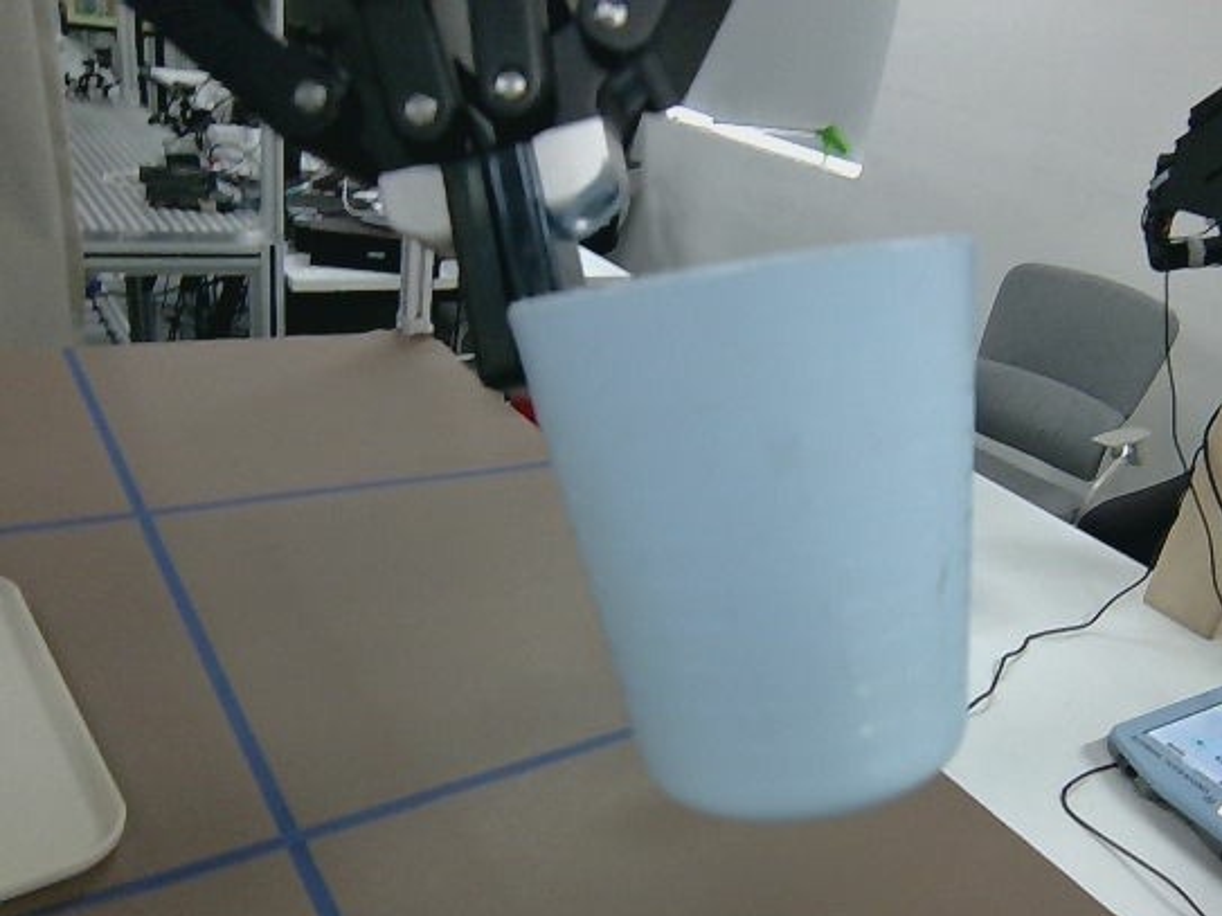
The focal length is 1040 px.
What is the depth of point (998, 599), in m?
1.194
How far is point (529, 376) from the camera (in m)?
0.217
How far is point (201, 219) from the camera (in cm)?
178.9
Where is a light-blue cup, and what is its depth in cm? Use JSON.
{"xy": [757, 421], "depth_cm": 19.6}
